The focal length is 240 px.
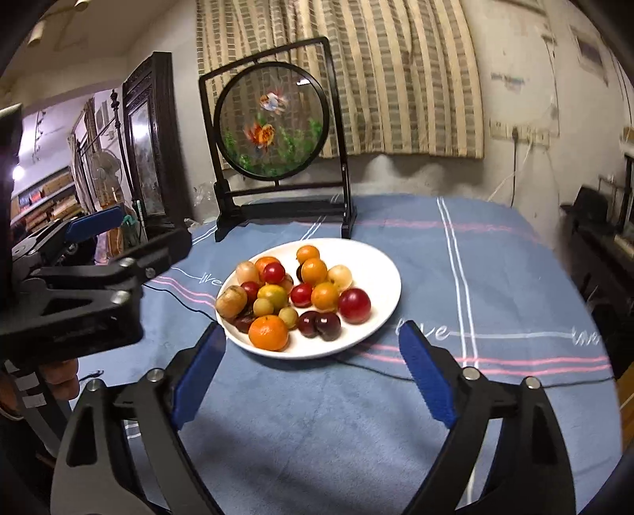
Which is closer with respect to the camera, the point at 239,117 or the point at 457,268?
the point at 457,268

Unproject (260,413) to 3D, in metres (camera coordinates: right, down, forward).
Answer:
(-0.053, 0.153, 0.201)

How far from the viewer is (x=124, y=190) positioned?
1639 mm

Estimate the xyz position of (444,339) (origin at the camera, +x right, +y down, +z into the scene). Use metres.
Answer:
(0.147, 0.091, 0.236)

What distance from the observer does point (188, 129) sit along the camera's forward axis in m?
1.321

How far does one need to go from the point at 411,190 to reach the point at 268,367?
105.8 cm

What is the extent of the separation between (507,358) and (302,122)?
0.550 m

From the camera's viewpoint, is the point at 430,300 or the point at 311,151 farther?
the point at 311,151

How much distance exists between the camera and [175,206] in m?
1.476

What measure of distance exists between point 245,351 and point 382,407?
174 millimetres

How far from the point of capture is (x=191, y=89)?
1143mm

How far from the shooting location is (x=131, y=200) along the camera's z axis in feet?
5.358

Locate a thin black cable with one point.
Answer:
[186,303]

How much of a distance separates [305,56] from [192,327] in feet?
3.512

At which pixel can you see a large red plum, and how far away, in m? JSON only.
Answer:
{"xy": [354, 305], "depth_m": 0.273}

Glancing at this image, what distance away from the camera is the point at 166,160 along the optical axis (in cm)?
131.9

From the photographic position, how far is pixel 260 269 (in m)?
0.365

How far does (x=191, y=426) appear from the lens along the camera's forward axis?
184mm

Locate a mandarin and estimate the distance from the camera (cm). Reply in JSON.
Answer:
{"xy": [268, 332], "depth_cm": 24.9}

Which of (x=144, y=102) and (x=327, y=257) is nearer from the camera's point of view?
(x=327, y=257)
